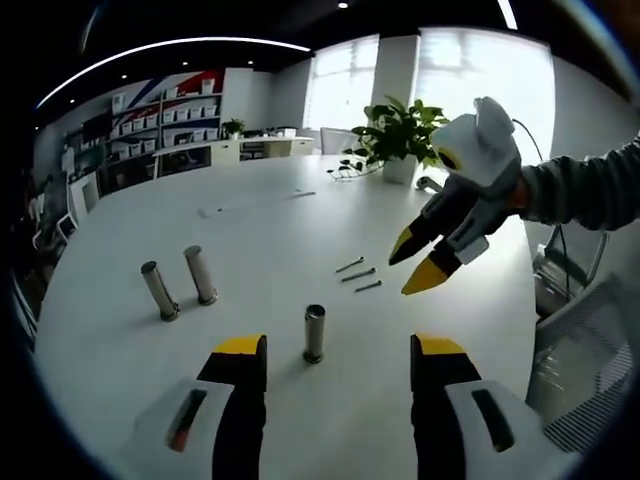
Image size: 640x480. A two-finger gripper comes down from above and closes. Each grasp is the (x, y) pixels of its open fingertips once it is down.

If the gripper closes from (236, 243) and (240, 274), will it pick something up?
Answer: No

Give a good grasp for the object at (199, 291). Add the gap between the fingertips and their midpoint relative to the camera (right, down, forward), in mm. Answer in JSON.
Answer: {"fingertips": [[182, 280], [217, 269]], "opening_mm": 42, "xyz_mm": [-140, 32, 189]}

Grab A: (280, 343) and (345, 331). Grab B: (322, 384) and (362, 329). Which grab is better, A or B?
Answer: A

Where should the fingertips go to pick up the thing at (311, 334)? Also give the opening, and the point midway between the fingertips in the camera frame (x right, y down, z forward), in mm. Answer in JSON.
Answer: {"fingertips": [[290, 333], [337, 338]], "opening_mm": 37, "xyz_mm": [-15, 71, 153]}

